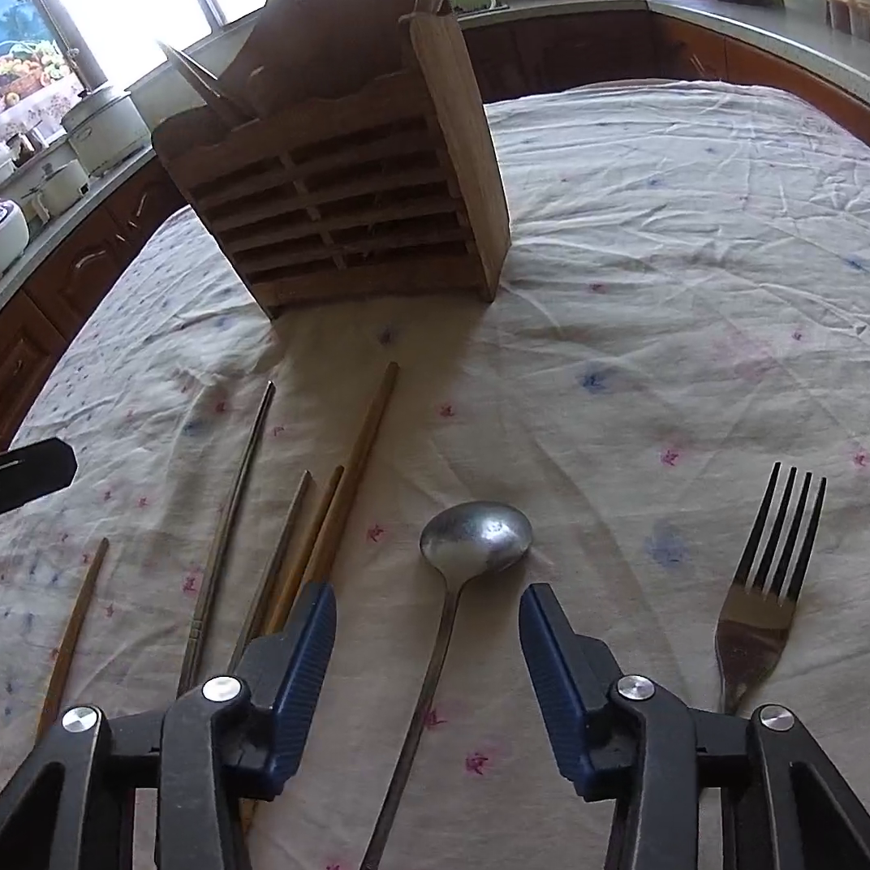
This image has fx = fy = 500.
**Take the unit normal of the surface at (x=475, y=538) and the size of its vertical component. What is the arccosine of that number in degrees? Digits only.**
2

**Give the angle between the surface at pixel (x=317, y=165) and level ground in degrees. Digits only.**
89

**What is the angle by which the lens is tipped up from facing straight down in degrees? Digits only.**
41

